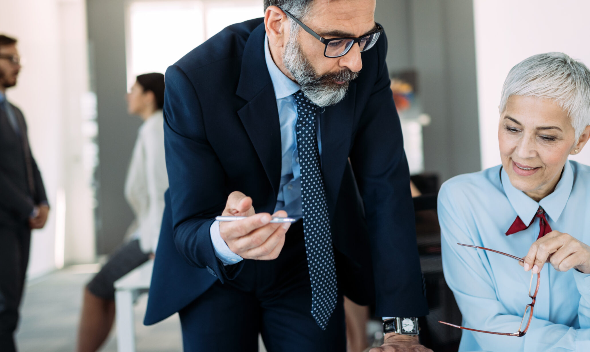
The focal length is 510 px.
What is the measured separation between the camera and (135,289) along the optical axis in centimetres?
225

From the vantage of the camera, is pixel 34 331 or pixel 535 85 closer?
pixel 535 85

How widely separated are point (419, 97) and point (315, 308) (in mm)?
6447

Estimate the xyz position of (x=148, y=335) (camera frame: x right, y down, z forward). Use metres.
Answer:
(-1.13, 1.23, 4.03)

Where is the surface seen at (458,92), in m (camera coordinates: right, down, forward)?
(2.34, -1.20, 7.26)

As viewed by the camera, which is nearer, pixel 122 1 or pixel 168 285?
pixel 168 285

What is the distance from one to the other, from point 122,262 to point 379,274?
2.02 metres

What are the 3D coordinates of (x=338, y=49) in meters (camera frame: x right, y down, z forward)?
(0.10, -0.29, 1.18)

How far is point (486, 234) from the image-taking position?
1.29 meters

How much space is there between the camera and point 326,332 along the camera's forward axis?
144 cm

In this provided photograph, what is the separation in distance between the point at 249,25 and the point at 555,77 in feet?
2.65

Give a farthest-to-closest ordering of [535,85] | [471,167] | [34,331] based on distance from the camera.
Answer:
1. [471,167]
2. [34,331]
3. [535,85]

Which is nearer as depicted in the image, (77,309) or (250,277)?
(250,277)

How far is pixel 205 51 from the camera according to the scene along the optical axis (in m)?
1.29

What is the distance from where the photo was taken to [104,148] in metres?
7.29

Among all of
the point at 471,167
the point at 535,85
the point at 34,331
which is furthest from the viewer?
the point at 471,167

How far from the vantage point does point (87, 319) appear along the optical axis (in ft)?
9.68

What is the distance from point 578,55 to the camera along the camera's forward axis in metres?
2.75

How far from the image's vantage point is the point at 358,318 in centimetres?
269

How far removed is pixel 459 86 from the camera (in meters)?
7.21

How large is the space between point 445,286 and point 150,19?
6748mm

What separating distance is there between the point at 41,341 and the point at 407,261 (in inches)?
141

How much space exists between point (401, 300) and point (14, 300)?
262cm
